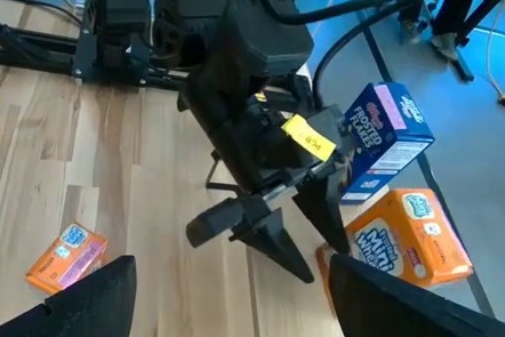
**Question:** What is the current distance between the fingertips and the blue box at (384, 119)?
Options: 295 mm | 136 mm
**Answer:** 295 mm

